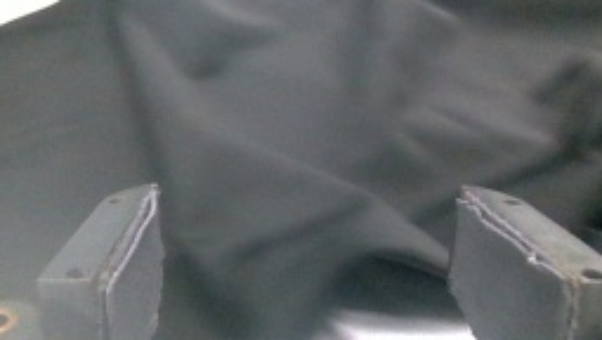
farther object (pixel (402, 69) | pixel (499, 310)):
pixel (402, 69)
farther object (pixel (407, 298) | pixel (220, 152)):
pixel (220, 152)
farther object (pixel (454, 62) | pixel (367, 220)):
pixel (454, 62)
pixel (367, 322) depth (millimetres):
131
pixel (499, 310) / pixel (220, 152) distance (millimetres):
106
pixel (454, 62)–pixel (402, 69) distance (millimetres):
21
